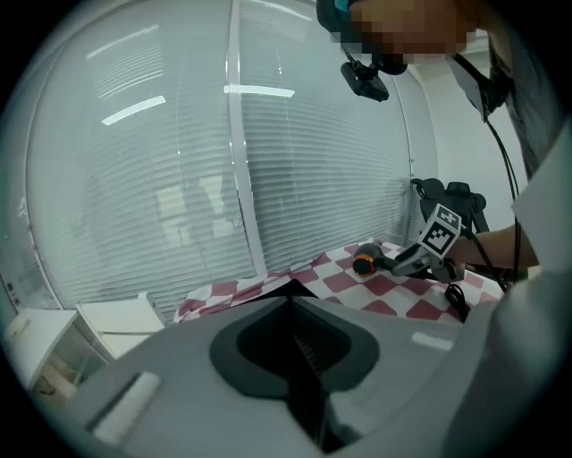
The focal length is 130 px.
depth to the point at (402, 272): 267 mm.
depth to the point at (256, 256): 404 mm.
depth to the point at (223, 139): 311 mm.
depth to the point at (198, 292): 335 mm.
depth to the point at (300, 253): 498 mm.
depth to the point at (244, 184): 344 mm.
